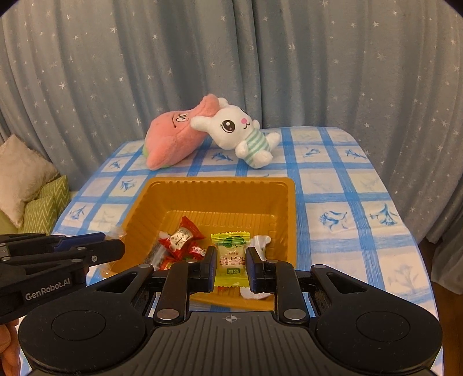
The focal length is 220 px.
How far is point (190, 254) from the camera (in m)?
0.323
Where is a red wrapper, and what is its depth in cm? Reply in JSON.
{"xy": [177, 243], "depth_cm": 31.5}
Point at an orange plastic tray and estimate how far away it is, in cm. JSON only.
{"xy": [254, 205], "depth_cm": 37.3}
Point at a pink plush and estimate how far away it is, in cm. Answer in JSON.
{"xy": [171, 140], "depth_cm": 47.2}
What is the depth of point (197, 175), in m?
0.507
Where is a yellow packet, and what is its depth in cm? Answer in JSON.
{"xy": [230, 244], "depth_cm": 14.7}
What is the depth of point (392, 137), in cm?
61.1
